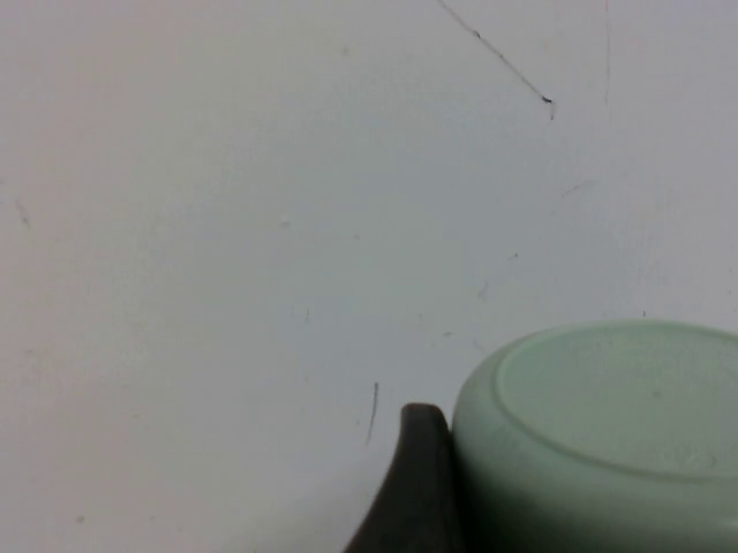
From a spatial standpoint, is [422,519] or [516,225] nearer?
[422,519]

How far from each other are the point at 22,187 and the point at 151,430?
0.327ft

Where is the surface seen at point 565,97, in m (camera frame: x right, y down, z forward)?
(0.088, -0.085, 0.322)

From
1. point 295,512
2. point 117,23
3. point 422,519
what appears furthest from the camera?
point 295,512

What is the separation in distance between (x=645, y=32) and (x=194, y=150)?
224 mm

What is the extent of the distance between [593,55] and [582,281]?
0.111 meters

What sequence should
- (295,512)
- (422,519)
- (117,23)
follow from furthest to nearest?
(295,512) → (117,23) → (422,519)

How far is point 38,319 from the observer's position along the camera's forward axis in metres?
0.234

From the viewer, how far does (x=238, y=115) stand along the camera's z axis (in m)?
0.247

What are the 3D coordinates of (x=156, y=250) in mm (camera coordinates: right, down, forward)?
(-75, -12, 245)

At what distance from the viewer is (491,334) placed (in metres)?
0.339

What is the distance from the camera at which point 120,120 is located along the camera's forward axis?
228mm

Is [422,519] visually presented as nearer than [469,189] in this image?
Yes

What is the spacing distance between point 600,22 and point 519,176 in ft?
0.256

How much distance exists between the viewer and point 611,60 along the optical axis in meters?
0.329

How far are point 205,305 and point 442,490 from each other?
0.619 ft

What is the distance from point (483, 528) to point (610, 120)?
298 mm

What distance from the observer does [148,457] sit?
0.266 metres

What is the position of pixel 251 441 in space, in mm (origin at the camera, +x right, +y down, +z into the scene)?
(-49, 65, 289)

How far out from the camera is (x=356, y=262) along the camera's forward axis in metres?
0.291

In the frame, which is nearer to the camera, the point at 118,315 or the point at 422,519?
the point at 422,519

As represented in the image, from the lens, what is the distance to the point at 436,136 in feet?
0.960

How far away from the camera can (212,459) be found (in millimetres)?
281
